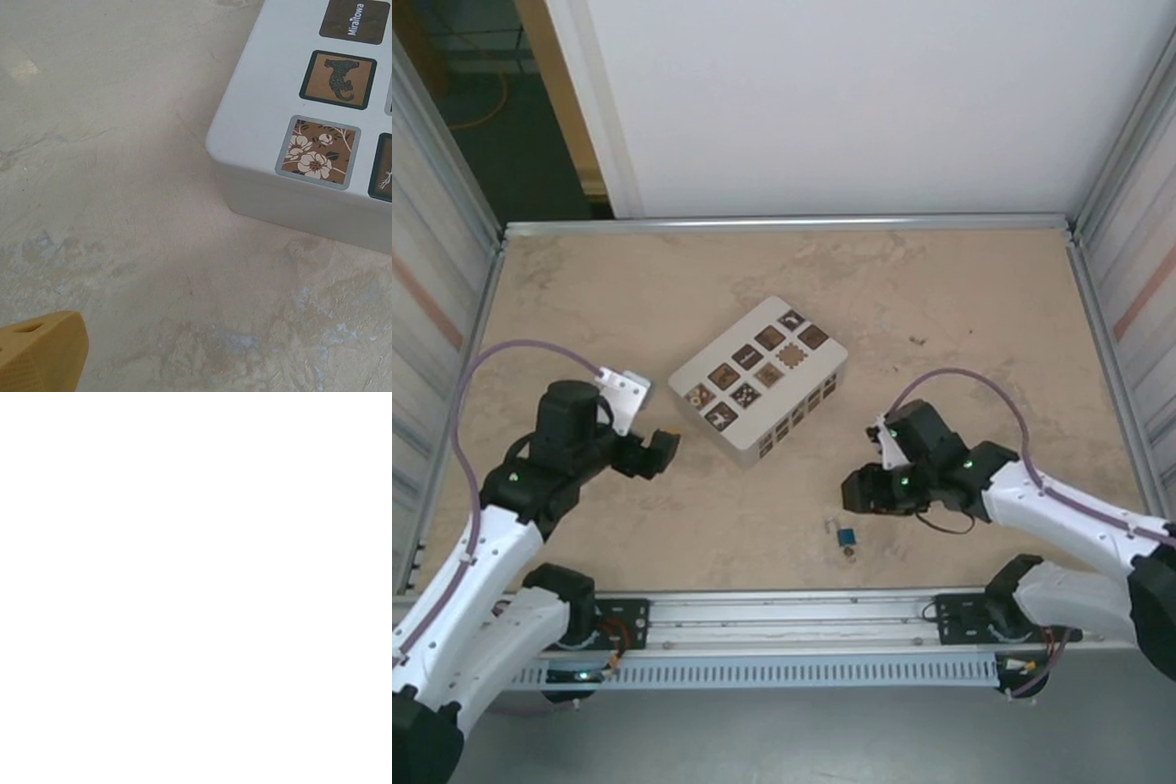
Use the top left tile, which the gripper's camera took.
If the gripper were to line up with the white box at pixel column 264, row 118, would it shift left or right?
right
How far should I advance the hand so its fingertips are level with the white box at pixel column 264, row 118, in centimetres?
12.1
